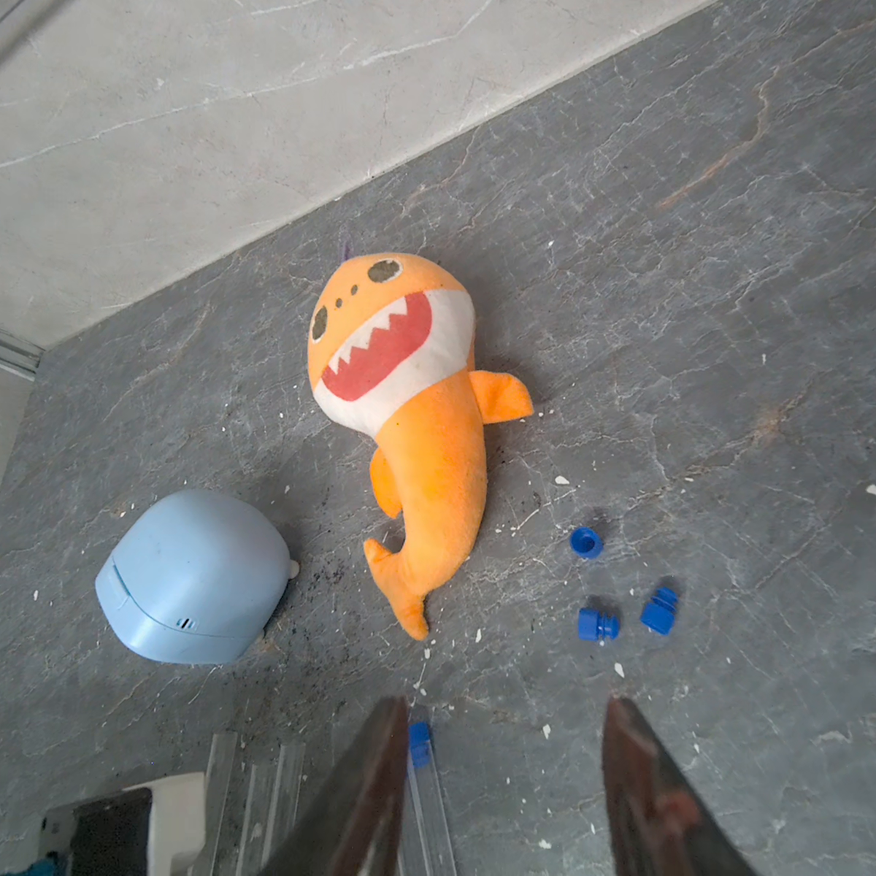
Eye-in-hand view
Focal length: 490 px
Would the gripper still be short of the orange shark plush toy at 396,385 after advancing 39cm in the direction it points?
no

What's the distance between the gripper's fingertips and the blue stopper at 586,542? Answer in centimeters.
18.7

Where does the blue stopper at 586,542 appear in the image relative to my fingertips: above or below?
above

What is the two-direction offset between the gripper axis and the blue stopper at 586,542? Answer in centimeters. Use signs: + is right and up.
4.2, -8.5

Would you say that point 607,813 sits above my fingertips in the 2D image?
no

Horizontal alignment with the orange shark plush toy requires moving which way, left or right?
left

